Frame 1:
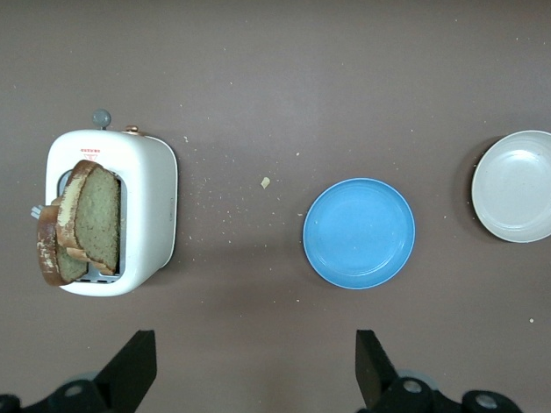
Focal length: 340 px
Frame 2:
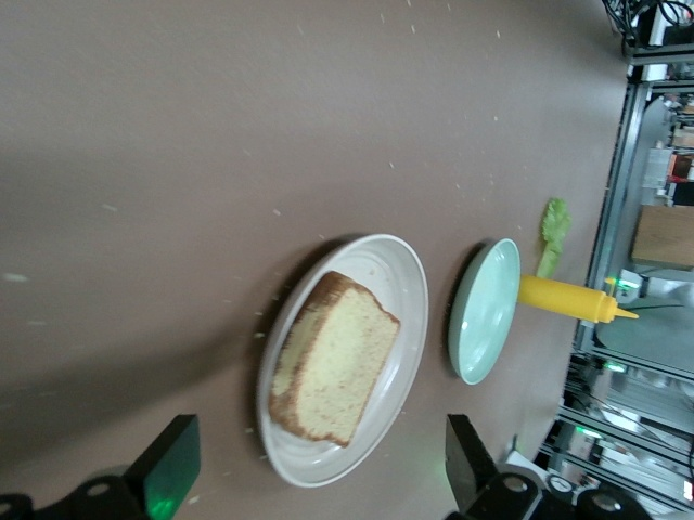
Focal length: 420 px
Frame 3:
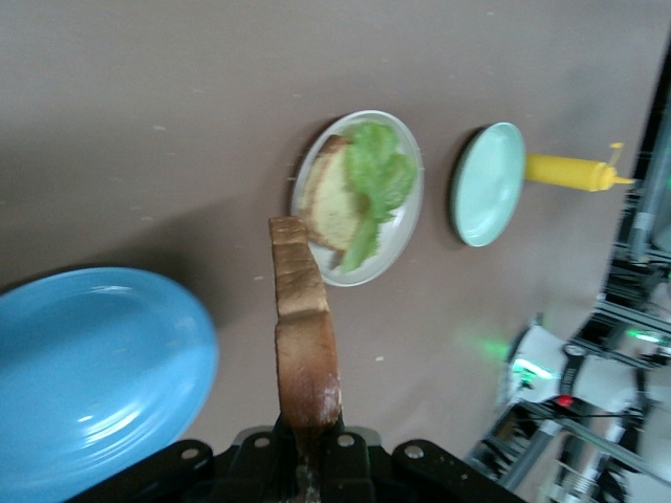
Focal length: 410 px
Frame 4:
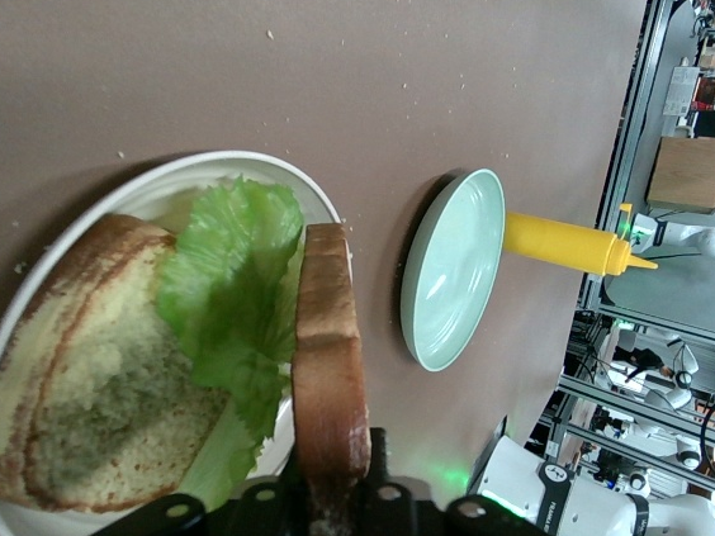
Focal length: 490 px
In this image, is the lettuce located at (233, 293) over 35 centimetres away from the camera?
No.
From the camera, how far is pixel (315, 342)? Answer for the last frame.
12.7 centimetres.
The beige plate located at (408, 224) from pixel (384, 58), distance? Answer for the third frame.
20.3 centimetres.
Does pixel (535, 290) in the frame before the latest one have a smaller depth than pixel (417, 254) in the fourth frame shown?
No.
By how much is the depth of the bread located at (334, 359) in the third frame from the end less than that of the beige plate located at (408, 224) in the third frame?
26.5 centimetres.
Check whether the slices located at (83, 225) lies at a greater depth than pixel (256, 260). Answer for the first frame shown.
No.
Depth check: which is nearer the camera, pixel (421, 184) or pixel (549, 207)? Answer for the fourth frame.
Pixel (421, 184).
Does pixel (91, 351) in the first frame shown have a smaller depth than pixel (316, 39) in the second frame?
No.
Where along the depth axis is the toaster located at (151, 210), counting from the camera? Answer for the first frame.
47.4 centimetres.
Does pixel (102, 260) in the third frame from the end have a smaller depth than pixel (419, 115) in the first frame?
Yes.
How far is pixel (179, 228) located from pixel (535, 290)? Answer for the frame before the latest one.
92.1 centimetres.
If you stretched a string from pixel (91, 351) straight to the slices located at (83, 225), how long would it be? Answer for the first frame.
39.0 centimetres.
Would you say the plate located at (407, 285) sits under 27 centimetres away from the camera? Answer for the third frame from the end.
No.
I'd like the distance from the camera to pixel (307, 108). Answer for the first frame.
59.0 centimetres.
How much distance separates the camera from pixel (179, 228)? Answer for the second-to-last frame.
34.9 centimetres.
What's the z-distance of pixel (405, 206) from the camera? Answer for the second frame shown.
38.1 centimetres.
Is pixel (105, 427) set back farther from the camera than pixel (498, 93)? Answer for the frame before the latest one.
No.
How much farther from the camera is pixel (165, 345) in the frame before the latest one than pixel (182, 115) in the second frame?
15.9 centimetres.
